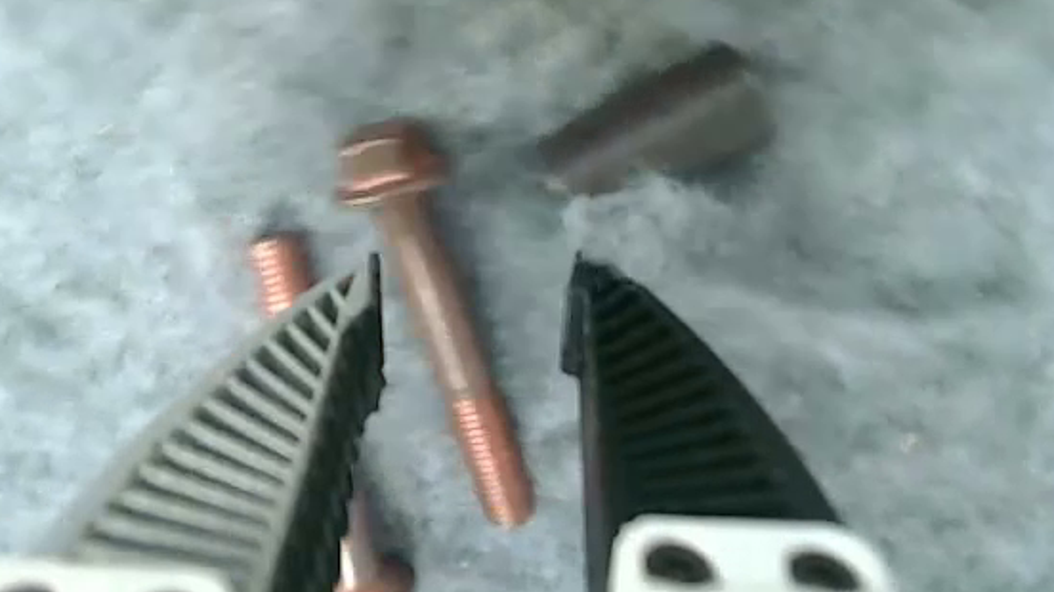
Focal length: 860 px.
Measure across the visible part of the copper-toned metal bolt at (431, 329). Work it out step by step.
True span ≈ 6.3 cm
Edges: (377, 125), (469, 472)
Span in the image = √((469 - 377)² + (472 - 125)²) = 359 px
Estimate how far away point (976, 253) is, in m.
0.143
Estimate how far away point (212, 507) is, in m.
0.084
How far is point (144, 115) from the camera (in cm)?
14.6
